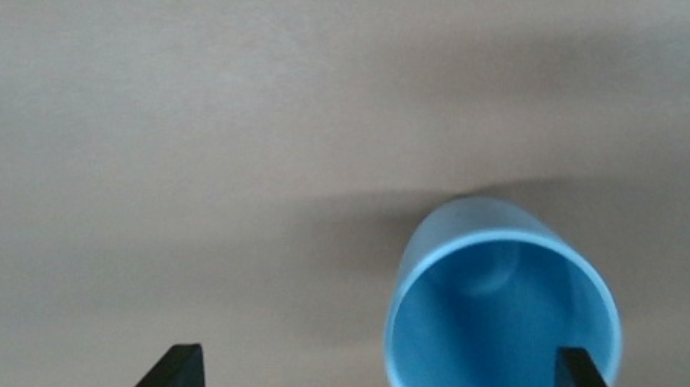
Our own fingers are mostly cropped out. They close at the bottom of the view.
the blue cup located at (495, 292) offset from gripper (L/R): right by 48 millimetres
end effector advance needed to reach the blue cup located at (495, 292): 121 millimetres
